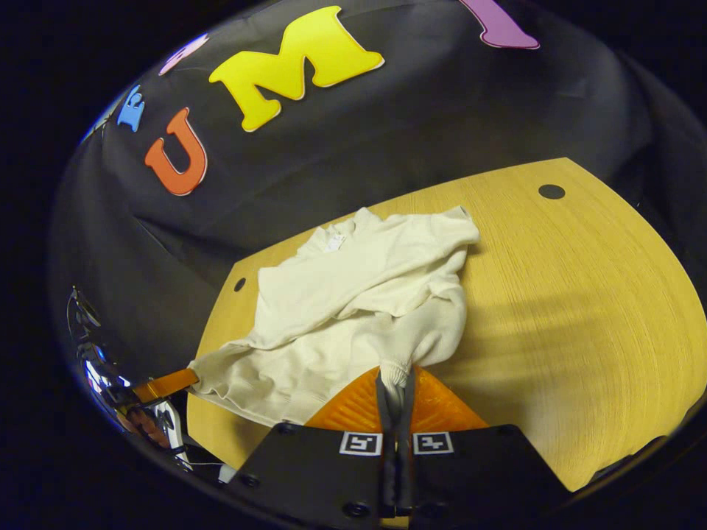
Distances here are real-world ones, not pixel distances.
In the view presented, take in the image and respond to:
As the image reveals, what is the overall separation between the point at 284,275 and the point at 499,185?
1.646 ft

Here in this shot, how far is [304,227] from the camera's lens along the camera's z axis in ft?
2.29

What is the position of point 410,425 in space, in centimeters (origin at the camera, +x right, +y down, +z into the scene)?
(2.0, 7.8, 7.7)

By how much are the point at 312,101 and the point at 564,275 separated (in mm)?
580

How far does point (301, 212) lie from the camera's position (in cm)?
65.1

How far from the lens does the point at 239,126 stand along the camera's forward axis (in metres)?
0.44

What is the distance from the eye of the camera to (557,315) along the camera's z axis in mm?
191

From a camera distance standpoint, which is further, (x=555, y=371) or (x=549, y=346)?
(x=549, y=346)

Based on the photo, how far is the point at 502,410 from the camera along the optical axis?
0.16 m

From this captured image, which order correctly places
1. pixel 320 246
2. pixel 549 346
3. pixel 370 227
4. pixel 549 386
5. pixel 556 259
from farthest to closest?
1. pixel 320 246
2. pixel 370 227
3. pixel 556 259
4. pixel 549 346
5. pixel 549 386

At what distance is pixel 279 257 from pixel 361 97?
518mm

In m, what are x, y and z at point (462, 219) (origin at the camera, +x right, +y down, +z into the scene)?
(0.153, -0.076, 0.308)

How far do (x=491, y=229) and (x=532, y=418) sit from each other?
0.32m

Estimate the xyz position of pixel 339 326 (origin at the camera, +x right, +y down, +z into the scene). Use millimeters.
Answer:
(-22, 102, 338)

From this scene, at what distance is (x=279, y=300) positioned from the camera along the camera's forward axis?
44.0cm

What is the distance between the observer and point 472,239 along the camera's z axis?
28.8cm

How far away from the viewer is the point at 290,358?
1.092 ft

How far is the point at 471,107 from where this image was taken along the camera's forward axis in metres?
0.34

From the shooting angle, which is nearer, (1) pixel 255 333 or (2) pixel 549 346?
(2) pixel 549 346

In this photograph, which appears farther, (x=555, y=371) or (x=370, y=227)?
(x=370, y=227)

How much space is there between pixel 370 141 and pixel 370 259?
0.30 meters

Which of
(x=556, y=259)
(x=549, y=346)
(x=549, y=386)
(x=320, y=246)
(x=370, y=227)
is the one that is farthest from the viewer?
(x=320, y=246)

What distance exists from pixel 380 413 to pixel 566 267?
306 mm
